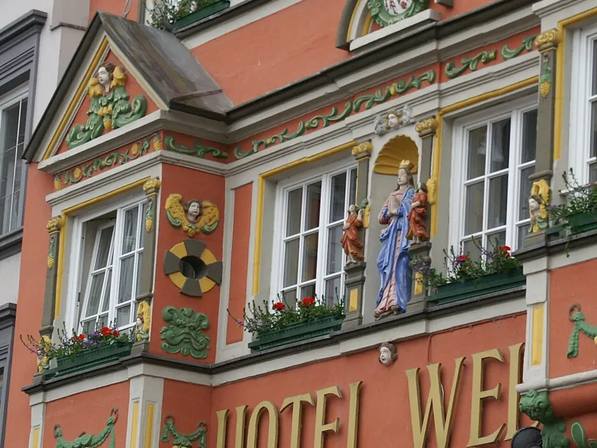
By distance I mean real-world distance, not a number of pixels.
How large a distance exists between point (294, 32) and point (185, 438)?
3442 millimetres

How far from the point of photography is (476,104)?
50.4ft

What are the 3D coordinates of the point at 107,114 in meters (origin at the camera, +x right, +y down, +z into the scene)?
(-1.66, -0.95, 18.74)

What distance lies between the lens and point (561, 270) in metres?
13.1

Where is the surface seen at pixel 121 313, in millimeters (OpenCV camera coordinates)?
(-1495, 752, 18193)

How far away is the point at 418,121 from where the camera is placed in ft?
52.0

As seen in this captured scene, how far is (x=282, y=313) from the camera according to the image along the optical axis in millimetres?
16806

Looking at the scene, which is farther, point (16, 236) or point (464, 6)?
point (16, 236)

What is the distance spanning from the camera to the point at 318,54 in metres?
17.3

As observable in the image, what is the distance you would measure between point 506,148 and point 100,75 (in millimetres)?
4998

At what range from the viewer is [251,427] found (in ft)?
55.3

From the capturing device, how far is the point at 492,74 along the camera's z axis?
15.2m

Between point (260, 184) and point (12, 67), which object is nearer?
point (260, 184)

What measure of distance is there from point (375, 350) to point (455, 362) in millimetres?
997

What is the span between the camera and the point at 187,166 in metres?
17.9

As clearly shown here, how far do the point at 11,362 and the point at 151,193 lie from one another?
11.9ft

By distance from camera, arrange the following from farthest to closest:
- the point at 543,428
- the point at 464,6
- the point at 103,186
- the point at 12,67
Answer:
1. the point at 12,67
2. the point at 103,186
3. the point at 464,6
4. the point at 543,428

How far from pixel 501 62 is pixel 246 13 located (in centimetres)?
379

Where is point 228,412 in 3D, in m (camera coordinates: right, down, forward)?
(-0.56, 1.51, 17.22)

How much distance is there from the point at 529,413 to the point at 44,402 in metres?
6.53

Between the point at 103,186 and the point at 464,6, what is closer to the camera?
the point at 464,6

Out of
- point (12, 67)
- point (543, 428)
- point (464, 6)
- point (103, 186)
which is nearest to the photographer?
point (543, 428)

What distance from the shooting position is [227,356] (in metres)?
17.4
